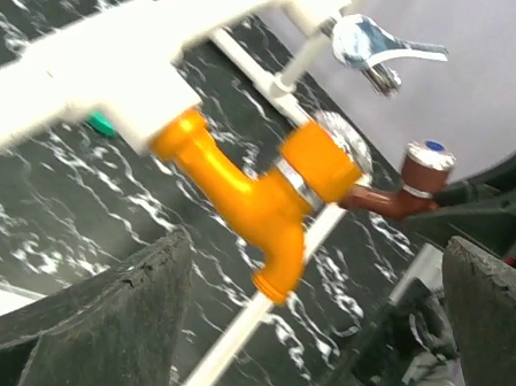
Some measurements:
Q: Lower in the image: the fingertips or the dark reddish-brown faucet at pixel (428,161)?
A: In the image, the fingertips appear lower than the dark reddish-brown faucet at pixel (428,161).
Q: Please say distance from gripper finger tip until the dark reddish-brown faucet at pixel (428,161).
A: Approximately 225 millimetres.
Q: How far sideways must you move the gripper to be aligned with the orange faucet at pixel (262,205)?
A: For the orange faucet at pixel (262,205): 25 millimetres left.
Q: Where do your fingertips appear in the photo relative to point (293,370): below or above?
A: The fingertips appear above point (293,370) in the photo.
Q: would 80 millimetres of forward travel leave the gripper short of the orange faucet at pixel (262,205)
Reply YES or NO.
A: NO
